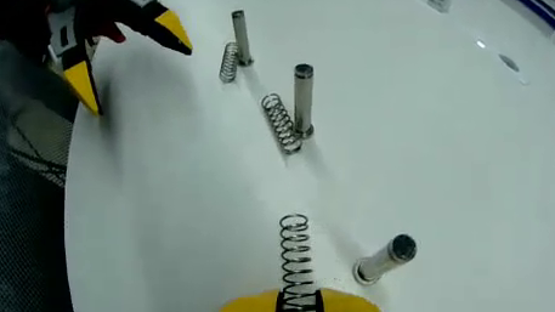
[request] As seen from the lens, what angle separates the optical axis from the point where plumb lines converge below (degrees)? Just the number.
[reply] 35
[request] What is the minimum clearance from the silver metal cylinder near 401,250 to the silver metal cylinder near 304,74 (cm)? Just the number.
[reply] 9.4
